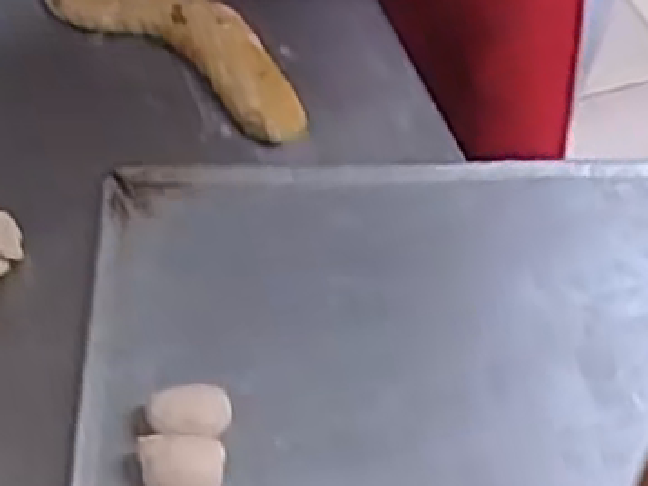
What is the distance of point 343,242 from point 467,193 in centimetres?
9.3

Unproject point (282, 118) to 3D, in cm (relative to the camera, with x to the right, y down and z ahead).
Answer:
(-2.9, -8.8, 86.7)

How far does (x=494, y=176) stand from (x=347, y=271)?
127mm

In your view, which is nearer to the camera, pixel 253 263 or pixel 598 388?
pixel 598 388

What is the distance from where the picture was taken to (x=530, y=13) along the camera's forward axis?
1122 mm

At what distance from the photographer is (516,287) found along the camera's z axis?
2.521 ft

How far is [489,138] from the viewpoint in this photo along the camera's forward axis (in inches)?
48.47

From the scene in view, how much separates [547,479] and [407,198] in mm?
240

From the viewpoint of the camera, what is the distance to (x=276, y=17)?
3.122 ft

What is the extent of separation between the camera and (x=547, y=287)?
76.7 cm

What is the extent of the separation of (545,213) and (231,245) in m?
0.214

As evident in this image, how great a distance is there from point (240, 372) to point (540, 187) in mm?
247

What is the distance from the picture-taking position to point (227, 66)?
0.916 m

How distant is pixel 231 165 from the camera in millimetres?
849

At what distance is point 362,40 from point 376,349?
1.063 ft

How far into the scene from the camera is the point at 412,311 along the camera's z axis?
0.767 m

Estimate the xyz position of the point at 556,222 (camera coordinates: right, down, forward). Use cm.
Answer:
(15.7, -1.4, 79.9)

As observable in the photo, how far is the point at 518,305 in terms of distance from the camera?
761mm

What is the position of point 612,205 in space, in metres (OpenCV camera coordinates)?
(0.197, -0.025, 0.810)
